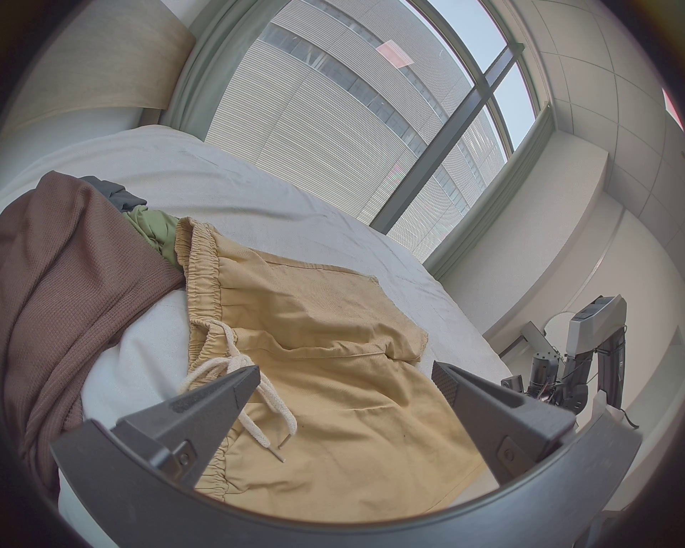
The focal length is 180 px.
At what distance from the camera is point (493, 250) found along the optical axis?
1.568 meters

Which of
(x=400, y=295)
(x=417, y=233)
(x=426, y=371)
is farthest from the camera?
(x=417, y=233)

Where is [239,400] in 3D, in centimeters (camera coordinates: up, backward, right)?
(-5.6, -6.6, -4.6)

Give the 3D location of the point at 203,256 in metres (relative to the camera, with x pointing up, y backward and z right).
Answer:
(0.018, -0.152, -0.133)

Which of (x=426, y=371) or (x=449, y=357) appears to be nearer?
(x=426, y=371)

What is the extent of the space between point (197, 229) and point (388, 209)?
55.55 inches

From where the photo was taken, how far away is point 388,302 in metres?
0.465

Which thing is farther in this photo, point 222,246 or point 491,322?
point 491,322

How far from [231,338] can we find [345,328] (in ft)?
0.429

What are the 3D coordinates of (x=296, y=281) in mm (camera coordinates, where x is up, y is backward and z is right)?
(-11, -314, -79)

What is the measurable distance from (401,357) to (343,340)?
122mm

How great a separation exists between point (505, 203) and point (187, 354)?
2445mm

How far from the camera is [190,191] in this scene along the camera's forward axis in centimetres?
30.6

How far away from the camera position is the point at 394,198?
1353 mm

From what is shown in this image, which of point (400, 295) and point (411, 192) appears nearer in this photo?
point (400, 295)

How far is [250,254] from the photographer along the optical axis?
20.1 centimetres

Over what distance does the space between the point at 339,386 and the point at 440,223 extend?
181.1cm

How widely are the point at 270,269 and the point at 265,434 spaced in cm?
15.9

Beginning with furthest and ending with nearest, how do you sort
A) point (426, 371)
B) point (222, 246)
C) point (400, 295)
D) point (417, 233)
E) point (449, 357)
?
point (417, 233), point (400, 295), point (449, 357), point (426, 371), point (222, 246)

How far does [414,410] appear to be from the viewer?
9.04 inches

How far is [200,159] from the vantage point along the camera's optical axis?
1.531 feet

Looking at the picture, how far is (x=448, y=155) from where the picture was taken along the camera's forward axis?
1177 mm

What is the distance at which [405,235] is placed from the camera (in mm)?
1589
